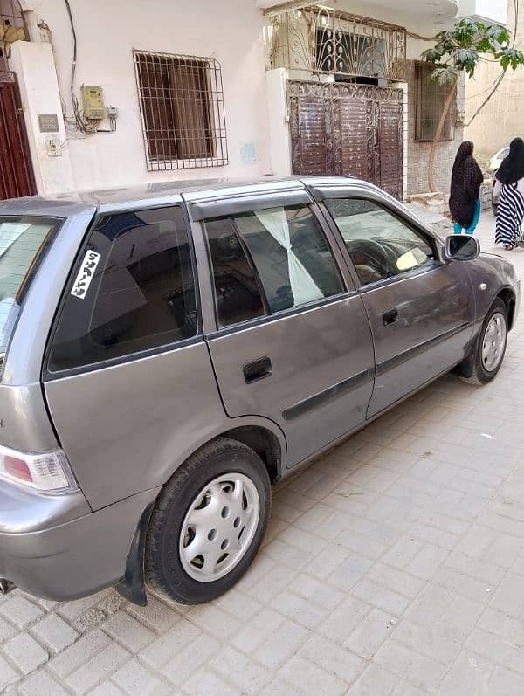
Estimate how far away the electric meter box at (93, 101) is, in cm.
603.1
